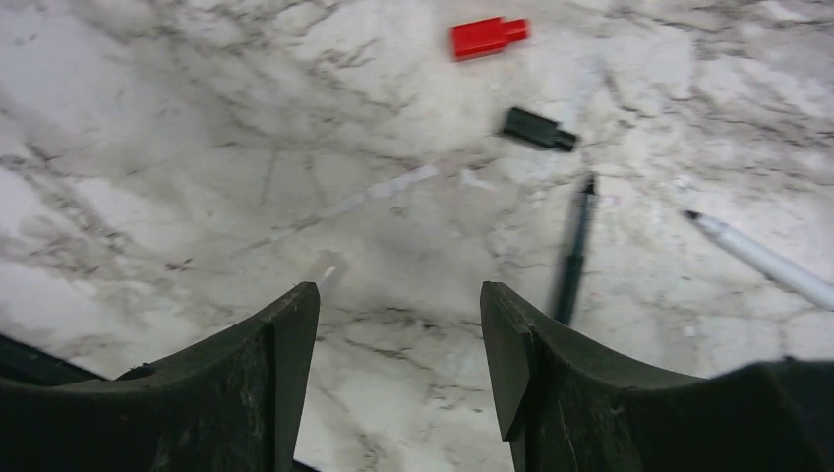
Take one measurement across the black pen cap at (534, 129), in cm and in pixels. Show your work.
True size ≈ 3.4 cm
Edge pixels: (505, 119), (575, 143)
Size in pixels = √((575 − 505)² + (143 − 119)²) = 74 px
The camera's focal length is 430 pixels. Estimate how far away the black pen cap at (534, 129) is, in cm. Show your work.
Depth = focal length × true size ÷ size in pixels = 430 × 3.4 ÷ 74 = 19.8 cm
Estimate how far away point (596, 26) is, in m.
0.191
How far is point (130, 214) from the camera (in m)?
0.215
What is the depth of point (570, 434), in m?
0.067
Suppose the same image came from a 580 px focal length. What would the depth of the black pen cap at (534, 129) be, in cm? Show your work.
Depth = focal length × true size ÷ size in pixels = 580 × 3.4 ÷ 74 = 26.6 cm
